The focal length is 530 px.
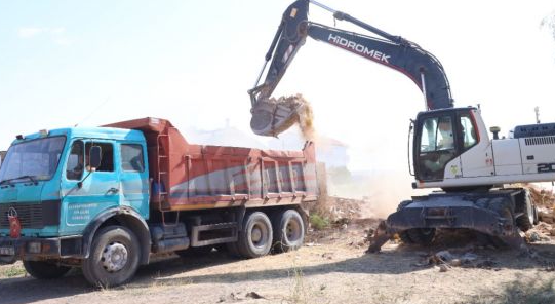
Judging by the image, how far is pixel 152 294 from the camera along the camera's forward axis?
7.94 meters

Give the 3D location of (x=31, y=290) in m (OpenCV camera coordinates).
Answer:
(-4.19, 2.35, 9.01)

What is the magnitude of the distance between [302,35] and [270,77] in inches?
56.6

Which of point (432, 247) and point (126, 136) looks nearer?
point (126, 136)

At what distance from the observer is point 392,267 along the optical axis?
928 cm

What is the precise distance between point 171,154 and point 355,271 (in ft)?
12.8

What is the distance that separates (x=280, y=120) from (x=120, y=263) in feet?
21.4

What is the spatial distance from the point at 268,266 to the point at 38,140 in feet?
15.6

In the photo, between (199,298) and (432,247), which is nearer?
(199,298)

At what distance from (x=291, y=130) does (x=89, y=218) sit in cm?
773

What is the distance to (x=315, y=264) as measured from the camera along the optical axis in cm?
1019

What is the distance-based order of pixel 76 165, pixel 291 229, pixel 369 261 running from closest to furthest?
pixel 76 165 → pixel 369 261 → pixel 291 229

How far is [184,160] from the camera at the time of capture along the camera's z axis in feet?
32.7

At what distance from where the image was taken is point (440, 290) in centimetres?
709

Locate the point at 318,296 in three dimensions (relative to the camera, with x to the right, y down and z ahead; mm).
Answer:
(545, 1912, 7009)

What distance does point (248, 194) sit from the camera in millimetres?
11272

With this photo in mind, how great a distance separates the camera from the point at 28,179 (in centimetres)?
849

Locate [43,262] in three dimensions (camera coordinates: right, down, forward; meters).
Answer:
(-4.25, 2.00, 9.62)

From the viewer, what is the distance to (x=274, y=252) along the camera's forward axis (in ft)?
40.8

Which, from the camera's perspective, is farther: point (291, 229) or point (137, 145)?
point (291, 229)

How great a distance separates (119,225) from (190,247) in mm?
2068

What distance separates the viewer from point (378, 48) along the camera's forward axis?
12881mm

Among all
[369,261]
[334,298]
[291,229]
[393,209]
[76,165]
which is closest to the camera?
[334,298]
